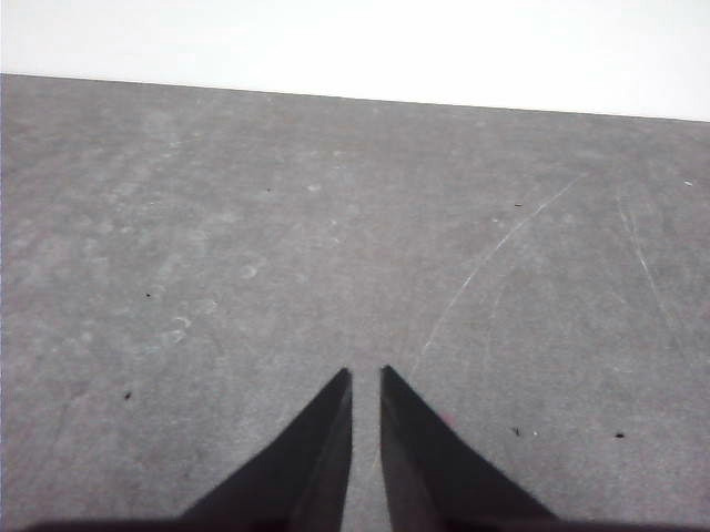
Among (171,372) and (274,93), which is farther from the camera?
(274,93)

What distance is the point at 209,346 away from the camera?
28.6 centimetres

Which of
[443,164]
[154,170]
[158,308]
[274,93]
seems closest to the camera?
[158,308]

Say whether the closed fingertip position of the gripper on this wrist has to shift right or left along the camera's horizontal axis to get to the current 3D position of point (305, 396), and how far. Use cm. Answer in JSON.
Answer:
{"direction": "left", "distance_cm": 3.1}

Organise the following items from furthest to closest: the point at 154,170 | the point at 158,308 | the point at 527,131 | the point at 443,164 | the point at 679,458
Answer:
the point at 527,131
the point at 443,164
the point at 154,170
the point at 158,308
the point at 679,458

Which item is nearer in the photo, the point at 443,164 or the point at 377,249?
the point at 377,249

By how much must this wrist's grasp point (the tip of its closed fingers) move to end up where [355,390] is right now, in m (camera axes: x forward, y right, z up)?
(0.145, -0.005, -0.038)

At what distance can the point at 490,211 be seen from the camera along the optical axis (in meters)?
0.448

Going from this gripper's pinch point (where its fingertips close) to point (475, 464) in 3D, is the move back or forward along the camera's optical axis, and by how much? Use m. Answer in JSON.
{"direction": "back", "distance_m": 0.044}

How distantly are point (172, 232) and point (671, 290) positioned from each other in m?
0.371

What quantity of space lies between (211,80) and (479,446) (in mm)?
602

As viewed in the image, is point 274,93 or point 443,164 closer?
point 443,164

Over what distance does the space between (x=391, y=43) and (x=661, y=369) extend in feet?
1.653

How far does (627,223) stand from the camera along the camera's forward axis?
44.5 cm

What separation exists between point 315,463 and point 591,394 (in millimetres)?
242

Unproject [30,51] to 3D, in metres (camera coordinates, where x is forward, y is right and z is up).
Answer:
(0.657, -0.438, 0.281)

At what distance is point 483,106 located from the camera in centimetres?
69.2

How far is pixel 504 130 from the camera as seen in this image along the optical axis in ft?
2.050

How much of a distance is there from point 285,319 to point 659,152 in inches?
20.44

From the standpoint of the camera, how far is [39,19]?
634 millimetres

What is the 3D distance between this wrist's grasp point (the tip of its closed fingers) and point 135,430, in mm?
166

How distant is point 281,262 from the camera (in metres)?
0.360

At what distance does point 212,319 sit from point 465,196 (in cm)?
26.6

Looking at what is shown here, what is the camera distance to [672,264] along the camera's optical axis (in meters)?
0.394

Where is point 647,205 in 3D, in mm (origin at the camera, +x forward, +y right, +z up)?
(477, 269, 56)

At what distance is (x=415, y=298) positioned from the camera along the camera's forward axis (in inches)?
13.24

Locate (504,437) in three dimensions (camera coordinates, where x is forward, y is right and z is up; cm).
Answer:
(25.0, 7.0, -8.6)
